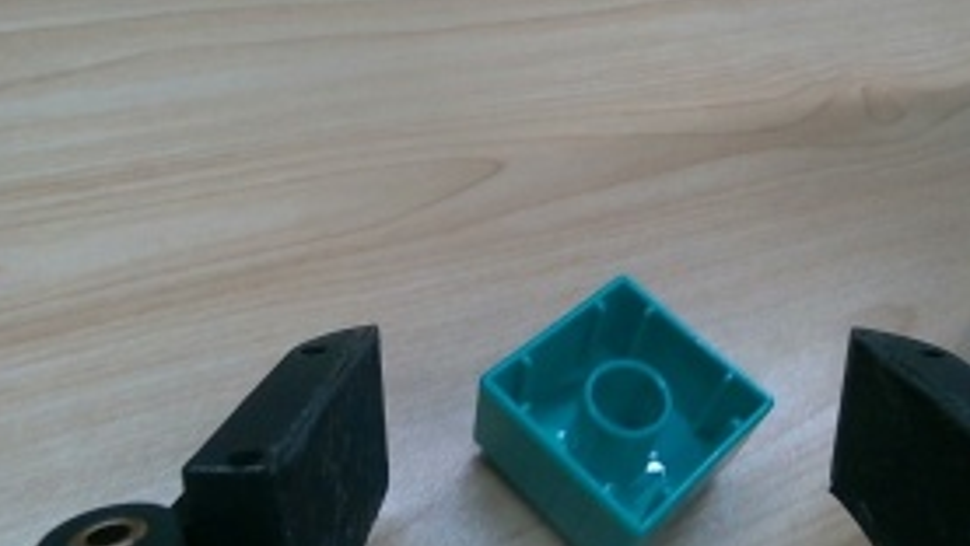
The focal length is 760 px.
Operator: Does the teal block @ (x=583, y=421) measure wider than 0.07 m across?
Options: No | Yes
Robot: No
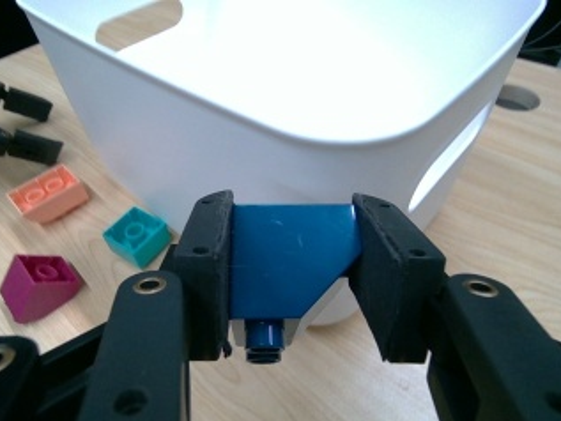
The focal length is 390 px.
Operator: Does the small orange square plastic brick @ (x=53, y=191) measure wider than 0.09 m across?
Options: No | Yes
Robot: No
